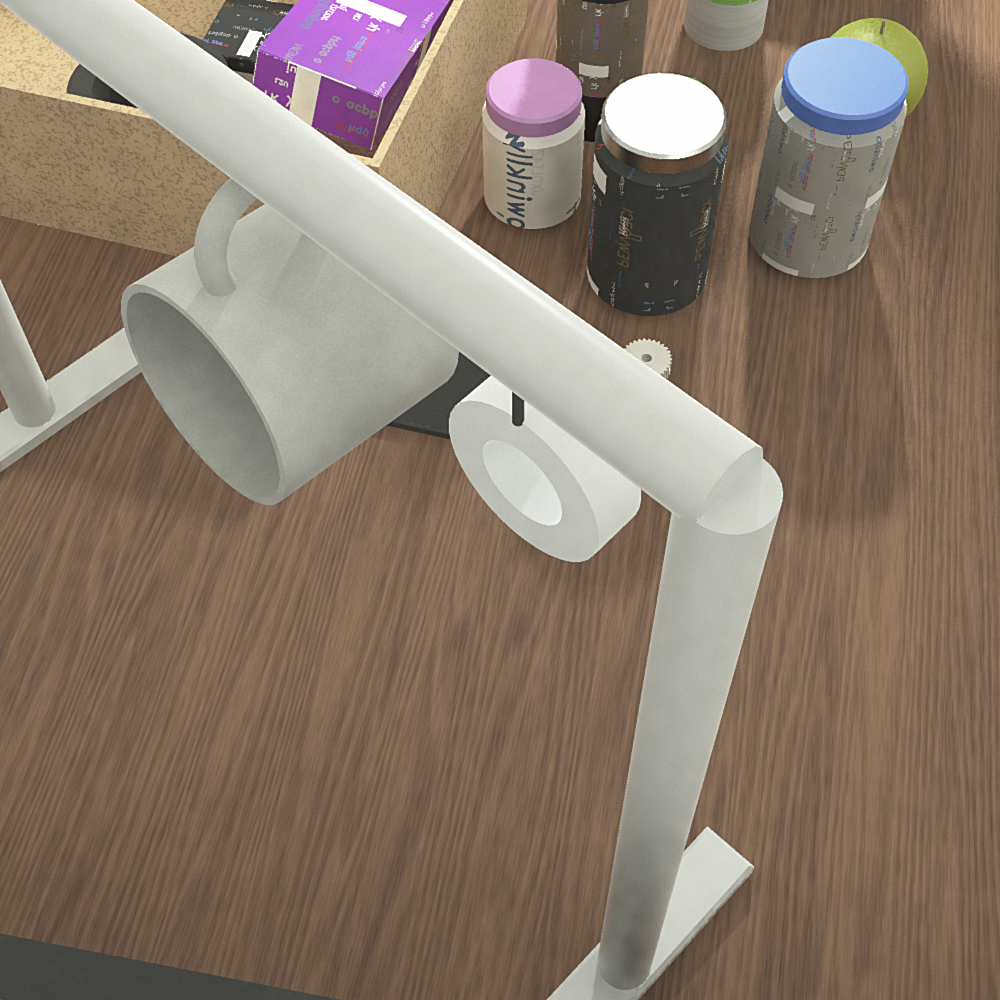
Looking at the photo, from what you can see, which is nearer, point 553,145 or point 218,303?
point 218,303

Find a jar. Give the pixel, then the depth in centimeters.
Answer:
(655, 193), 81.5 centimeters

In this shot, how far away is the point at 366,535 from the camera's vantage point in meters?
0.821

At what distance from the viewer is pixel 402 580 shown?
0.804 m

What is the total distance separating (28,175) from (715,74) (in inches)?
19.22

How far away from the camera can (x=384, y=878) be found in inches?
27.91

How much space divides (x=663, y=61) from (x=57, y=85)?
443 millimetres

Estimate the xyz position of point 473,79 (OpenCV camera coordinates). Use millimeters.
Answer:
(-18, -287, 971)

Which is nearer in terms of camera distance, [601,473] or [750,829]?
[601,473]

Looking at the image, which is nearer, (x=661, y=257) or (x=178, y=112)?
(x=178, y=112)

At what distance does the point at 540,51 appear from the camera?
1.055 metres

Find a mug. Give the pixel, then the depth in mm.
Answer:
(279, 345), 441 mm

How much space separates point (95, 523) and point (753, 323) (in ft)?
1.392

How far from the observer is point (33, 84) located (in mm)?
1036

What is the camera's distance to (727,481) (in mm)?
335

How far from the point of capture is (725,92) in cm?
102.8

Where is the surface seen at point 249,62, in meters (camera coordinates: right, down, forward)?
(-0.177, -0.310, 1.007)

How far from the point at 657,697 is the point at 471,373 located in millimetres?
484

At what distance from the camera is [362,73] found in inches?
35.93
